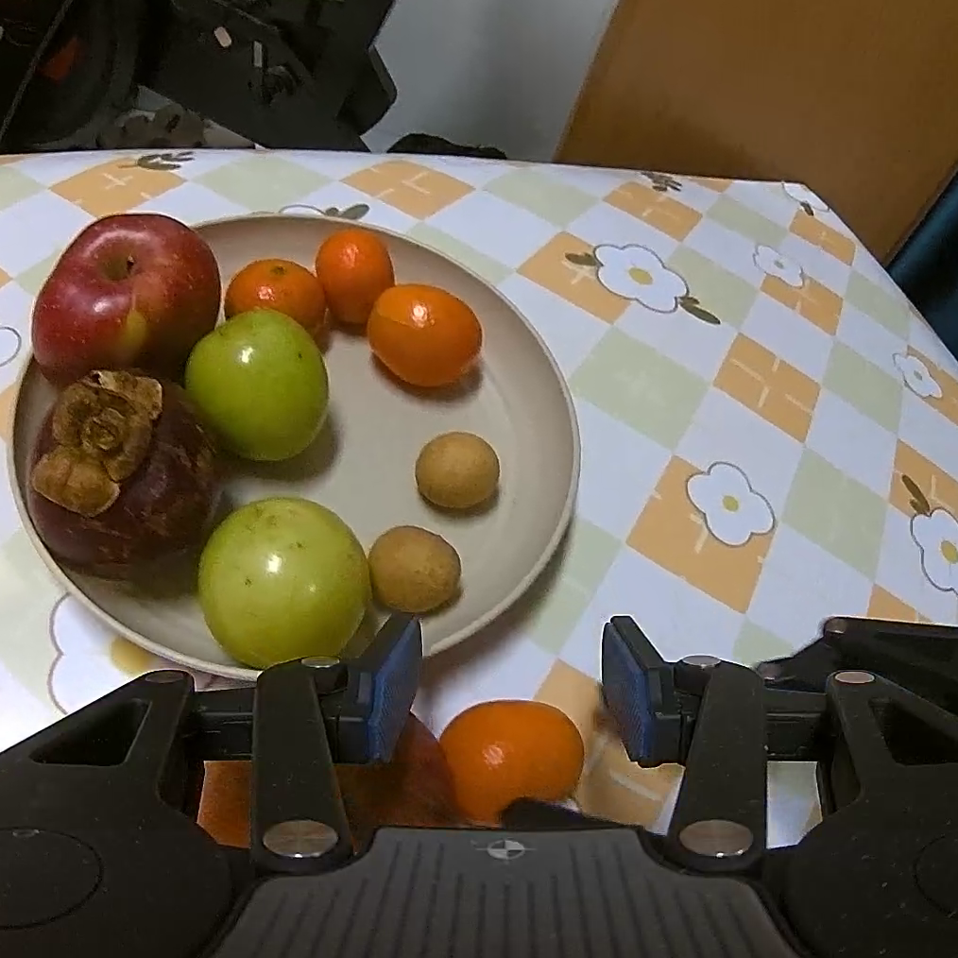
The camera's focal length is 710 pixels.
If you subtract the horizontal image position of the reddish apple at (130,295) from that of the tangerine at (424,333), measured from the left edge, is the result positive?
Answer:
Yes
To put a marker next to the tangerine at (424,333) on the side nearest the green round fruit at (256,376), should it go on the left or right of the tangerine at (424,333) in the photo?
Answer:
Left
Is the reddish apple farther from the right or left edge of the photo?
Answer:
Right
